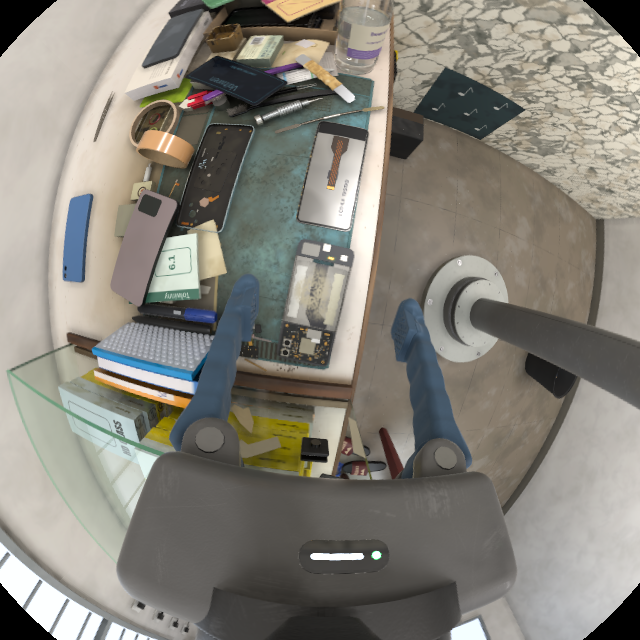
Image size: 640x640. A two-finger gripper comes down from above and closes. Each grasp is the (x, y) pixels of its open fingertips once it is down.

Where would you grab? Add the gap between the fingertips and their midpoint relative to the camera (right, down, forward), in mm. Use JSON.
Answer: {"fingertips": [[279, 297], [347, 311]], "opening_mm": 90, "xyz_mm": [-8, -20, 324]}

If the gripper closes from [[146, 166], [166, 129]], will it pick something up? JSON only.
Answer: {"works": true}

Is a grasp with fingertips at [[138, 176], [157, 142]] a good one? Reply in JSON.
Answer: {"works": false, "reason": "finger_hits_object"}

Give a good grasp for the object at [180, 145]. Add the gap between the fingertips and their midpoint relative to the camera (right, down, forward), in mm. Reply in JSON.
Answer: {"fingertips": [[154, 163], [170, 132]], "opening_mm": 49, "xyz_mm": [-208, -227, 227]}

